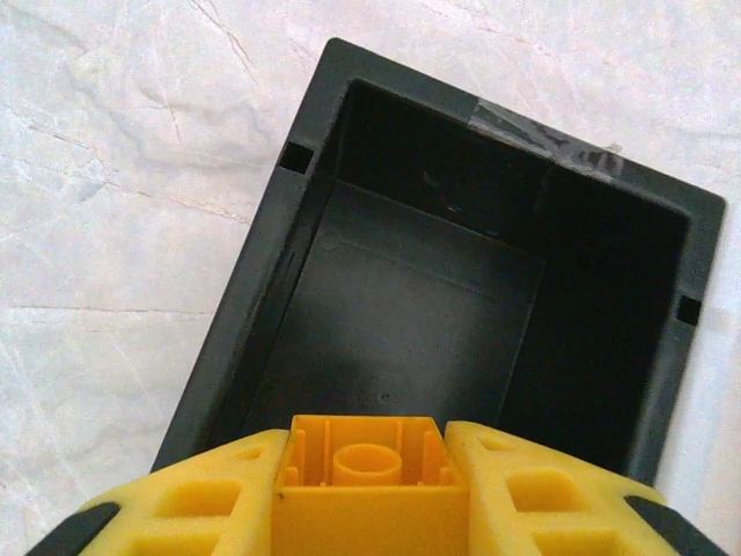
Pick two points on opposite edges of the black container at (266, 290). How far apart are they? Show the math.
True size ≈ 11.9 cm
Edges: (239, 252), (668, 428)
Apparent size = √((668 − 239)² + (428 − 252)²) = 464 px
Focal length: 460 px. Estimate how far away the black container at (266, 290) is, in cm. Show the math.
Distance from the camera = focal length × true size / apparent size = 460 × 11.9 / 464 = 11.8 cm
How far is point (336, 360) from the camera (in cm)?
18.4
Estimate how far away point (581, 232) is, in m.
0.16
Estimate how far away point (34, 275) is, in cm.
17.6
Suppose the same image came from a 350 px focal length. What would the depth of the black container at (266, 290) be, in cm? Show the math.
Distance from the camera = focal length × true size / apparent size = 350 × 11.9 / 464 = 9.0 cm
